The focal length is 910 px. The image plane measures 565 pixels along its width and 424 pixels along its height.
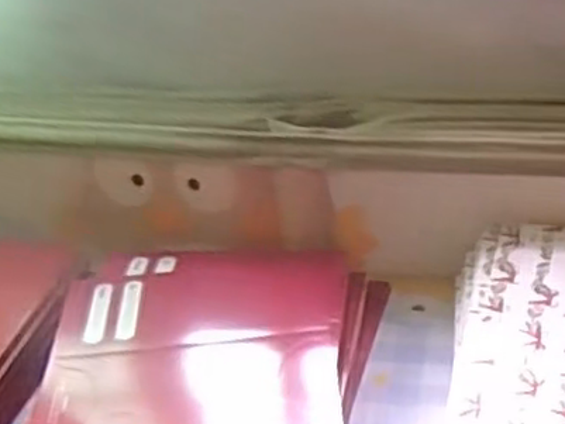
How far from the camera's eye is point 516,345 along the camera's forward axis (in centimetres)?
51.6

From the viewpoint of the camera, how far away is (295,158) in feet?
2.204

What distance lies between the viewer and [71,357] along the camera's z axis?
580 millimetres

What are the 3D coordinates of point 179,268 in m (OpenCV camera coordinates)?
(-0.072, 0.042, 0.671)

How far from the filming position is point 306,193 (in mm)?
679

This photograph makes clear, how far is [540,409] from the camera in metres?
0.470

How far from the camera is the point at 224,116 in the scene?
2.258 ft

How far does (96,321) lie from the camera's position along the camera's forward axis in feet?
2.025

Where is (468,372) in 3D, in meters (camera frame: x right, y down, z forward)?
(0.109, 0.095, 0.518)

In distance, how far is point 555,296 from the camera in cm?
55.4

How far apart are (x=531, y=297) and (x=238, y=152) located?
244mm

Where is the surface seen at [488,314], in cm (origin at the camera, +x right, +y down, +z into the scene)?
(12.8, 6.4, 54.9)

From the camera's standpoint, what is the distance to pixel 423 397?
0.568m
